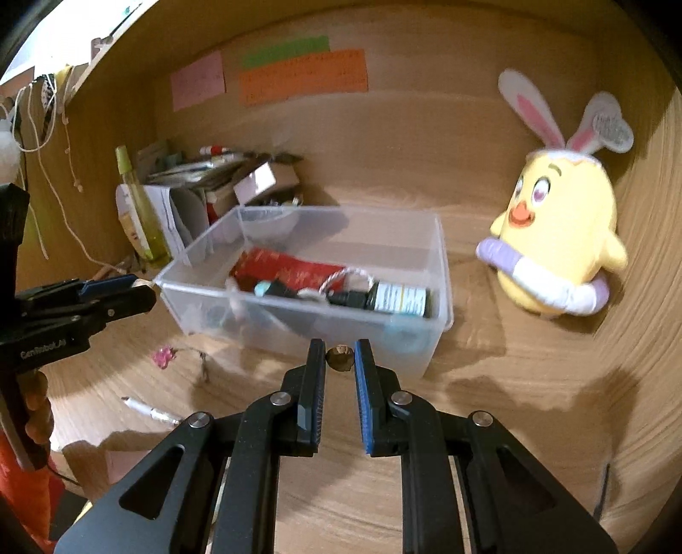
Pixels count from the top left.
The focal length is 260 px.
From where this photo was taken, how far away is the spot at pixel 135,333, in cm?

Roughly 26.3 centimeters.

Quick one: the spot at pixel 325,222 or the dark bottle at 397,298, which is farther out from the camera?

The spot at pixel 325,222.

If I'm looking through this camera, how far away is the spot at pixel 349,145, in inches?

Roughly 13.3 inches.

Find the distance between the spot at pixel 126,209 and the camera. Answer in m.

Roughly 0.331 meters.

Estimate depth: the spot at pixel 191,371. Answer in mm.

Roughly 221 millimeters.

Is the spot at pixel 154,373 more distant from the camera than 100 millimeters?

Yes.

